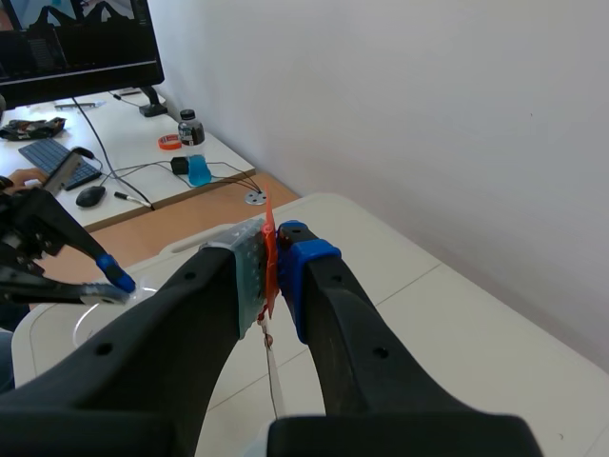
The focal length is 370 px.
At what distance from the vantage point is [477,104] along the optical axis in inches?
22.52

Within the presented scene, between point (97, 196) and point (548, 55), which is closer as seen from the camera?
point (548, 55)

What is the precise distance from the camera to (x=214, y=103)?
1335 mm

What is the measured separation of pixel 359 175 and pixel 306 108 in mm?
221

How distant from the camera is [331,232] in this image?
62.1 centimetres

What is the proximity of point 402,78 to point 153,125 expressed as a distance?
116.0 centimetres

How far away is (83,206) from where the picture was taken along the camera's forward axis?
1039 millimetres

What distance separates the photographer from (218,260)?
0.322 ft

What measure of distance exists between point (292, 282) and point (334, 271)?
1.8 centimetres

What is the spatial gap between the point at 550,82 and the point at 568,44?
47mm

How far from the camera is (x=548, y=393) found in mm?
400

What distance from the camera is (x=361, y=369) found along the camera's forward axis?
6.2 centimetres

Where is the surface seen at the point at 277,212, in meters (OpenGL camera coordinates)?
(-0.058, 0.024, -0.663)

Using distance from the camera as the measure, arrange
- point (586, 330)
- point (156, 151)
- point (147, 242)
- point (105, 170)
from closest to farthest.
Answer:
1. point (586, 330)
2. point (147, 242)
3. point (105, 170)
4. point (156, 151)

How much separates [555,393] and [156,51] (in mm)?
1476

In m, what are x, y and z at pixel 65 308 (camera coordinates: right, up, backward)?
(-0.327, -0.110, -0.491)

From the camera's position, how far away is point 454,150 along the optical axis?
63.5 cm

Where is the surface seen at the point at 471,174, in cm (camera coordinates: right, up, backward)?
(27.2, 8.7, -62.6)

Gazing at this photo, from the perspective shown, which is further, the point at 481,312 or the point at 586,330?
the point at 586,330

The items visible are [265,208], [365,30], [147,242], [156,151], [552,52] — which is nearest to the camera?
[552,52]

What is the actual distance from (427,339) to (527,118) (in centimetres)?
34.0

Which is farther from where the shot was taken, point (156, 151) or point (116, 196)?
point (156, 151)

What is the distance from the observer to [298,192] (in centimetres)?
110.3
